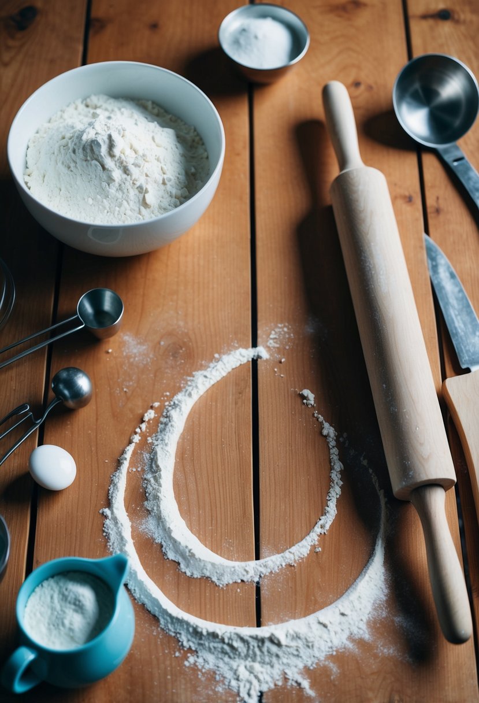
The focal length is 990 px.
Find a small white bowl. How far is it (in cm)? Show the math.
Location: (129, 88)
Edge pixels: (104, 255), (133, 61)
Size in pixels = √((133 − 104)² + (255 − 61)²) = 196 px
Actual size ≈ 14.5 cm
Depth = focal length × actual size / size in pixels = 990 × 14.5 / 196 = 73.2 cm
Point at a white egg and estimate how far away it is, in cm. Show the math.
Location: (52, 467)
Edge pixels: (32, 451), (72, 482)
Size in pixels = √((72 − 32)² + (482 − 451)²) = 51 px
Actual size ≈ 3.4 cm
Depth = focal length × actual size / size in pixels = 990 × 3.4 / 51 = 66.0 cm
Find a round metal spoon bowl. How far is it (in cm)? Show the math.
Location: (100, 311)
Edge pixels: (92, 289), (110, 336)
Size in pixels = √((110 − 92)² + (336 − 289)²) = 50 px
Actual size ≈ 3.7 cm
Depth = focal length × actual size / size in pixels = 990 × 3.7 / 50 = 73.3 cm
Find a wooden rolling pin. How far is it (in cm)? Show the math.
Location: (394, 359)
Edge pixels: (335, 81), (462, 642)
Size in pixels = √((462 − 335)² + (642 − 81)²) = 575 px
Actual size ≈ 40.2 cm
Depth = focal length × actual size / size in pixels = 990 × 40.2 / 575 = 69.2 cm
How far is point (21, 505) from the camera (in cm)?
67.2
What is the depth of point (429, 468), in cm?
65.3
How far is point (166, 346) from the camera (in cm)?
72.3
